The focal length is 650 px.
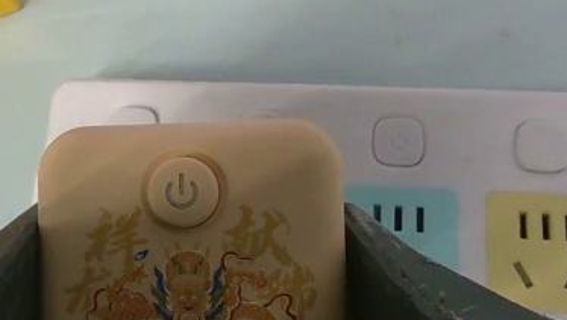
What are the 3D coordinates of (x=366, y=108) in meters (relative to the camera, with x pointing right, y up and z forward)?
(0.025, 0.016, 0.210)

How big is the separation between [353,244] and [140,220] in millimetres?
40

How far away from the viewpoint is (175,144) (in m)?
0.116

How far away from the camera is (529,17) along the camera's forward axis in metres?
0.247

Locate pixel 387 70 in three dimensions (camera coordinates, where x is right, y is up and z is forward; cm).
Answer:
(3.7, 3.3, 24.3)

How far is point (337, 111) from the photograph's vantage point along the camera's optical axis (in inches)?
8.25

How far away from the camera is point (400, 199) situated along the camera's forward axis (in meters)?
0.203

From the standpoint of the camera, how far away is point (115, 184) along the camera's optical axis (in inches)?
4.50

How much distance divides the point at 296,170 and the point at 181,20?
0.491 ft

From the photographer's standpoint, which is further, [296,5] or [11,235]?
[296,5]

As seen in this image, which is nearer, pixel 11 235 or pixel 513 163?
pixel 11 235

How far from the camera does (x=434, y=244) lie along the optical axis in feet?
0.654

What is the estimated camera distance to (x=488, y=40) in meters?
0.245

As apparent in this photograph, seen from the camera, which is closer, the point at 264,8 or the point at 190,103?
the point at 190,103

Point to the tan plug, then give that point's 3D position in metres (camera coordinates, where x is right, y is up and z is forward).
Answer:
(193,275), at (-0.016, -0.020, 0.113)

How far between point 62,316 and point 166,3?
16.7cm

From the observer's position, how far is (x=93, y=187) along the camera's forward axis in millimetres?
114
